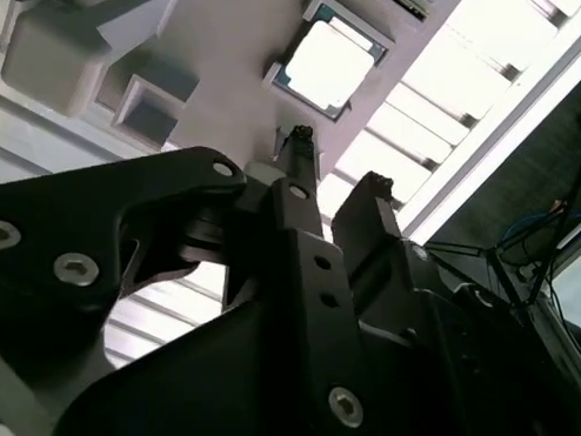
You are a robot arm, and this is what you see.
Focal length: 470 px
Q: Quick one: depth of the cpu seen at (329, 65)? Roughly is fine.
A: Approx. 278 mm
Q: Let me check the distance from the point at (31, 105) to the cpu seen at (329, 65). Roughly is fine.
A: Approx. 207 mm
Q: Work out how far the point at (204, 81) is from the camera's viewpoint. Roughly is fine.
A: Approx. 300 mm
Q: Please compute the straight-line distance between the point at (431, 186) and the point at (466, 79). Roughly is fine.
A: Approx. 81 mm
Q: Let me check the distance from the point at (204, 81) to the point at (507, 329). Roughly is fine.
A: Approx. 247 mm
Q: Distance of the point at (471, 309) from the lens? Roughly is fine.
A: Approx. 110 mm
Q: Tell me how far into the scene the point at (568, 29) sits, measured from the camera. Roughly is fine.
A: Approx. 282 mm
Q: Is the point at (431, 186) or the point at (507, 329) the nearer one?
A: The point at (507, 329)
